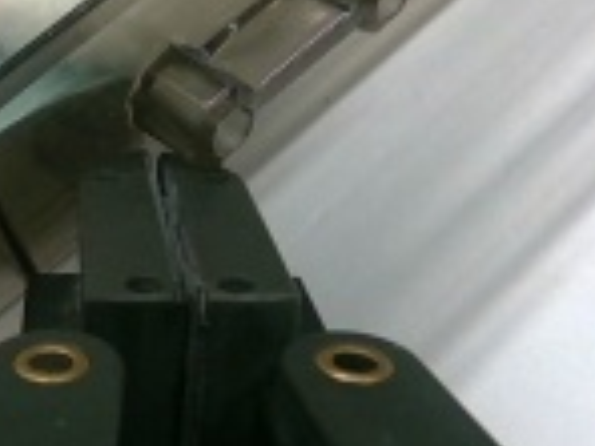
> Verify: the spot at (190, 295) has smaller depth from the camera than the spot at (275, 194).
yep
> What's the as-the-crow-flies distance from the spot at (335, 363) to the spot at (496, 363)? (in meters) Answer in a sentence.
The estimated distance from the spot at (496, 363) to the spot at (335, 363) is 0.061 m.
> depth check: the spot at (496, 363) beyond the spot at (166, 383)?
yep
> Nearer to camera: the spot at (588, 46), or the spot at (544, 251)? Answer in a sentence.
Comparing the spot at (588, 46) and the spot at (544, 251), the smaller distance from the camera belongs to the spot at (544, 251).
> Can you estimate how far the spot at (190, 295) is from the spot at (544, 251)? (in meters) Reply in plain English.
Straight-line distance, the spot at (544, 251) to the spot at (190, 295): 0.080 m.
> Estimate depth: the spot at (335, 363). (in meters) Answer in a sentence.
The estimated depth of the spot at (335, 363) from the camera is 0.082 m.
